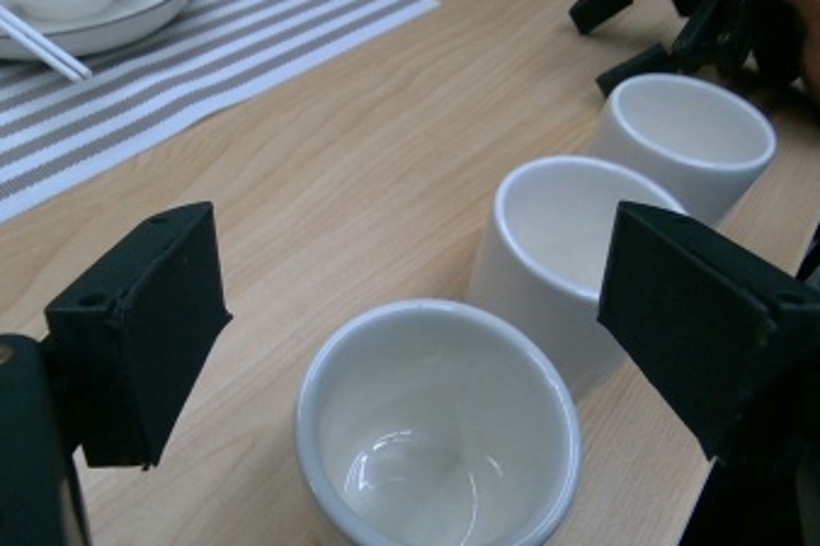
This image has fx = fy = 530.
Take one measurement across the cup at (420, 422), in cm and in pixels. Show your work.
Actual size ≈ 6.7 cm
Endpoints: (294, 422), (576, 422)
Apparent size = 576 - 294 = 282 px
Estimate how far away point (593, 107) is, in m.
0.329
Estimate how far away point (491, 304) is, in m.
0.173
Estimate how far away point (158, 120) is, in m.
0.293
